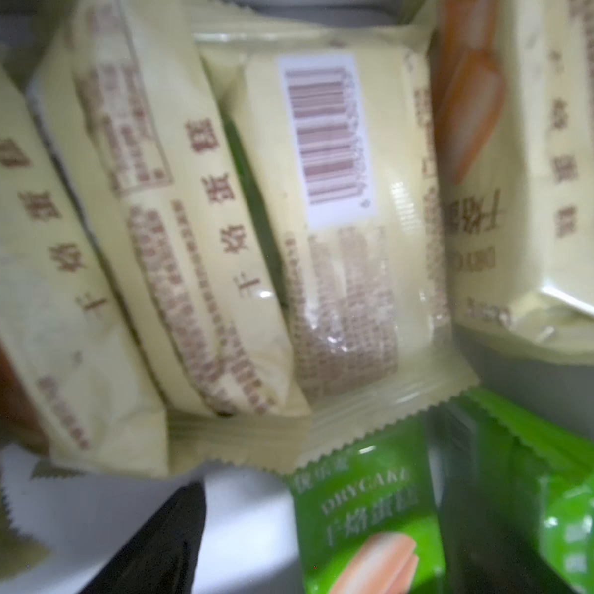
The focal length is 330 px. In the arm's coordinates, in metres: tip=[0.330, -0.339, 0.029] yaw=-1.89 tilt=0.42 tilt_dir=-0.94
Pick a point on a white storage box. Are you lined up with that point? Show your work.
White storage box: pixel (84, 514)
Going straight down, the gripper lands at: (328, 490)
Gap right in the image: about -0.067 m
Gap up in the image: about -0.004 m
Image right, in the arm's axes = (cos(yaw), sin(yaw)) = (cos(-1.89), sin(-1.89)) = (-0.314, -0.949)
Image up, in the arm's axes = (-sin(yaw), cos(yaw)) = (0.949, -0.314)
Move = gap right * image right + gap up * image up = -0.067 * (-0.314, -0.949) + (-0.004) * (0.949, -0.314) = (0.017, 0.065) m
Goal = tip + move = (0.330, -0.339) + (0.017, 0.065) = (0.347, -0.274) m
Distance to move = sqrt(0.017^2 + 0.065^2) = 0.067 m
Lined up (within 0.02 m)? 0.067 >= 0.02, so no
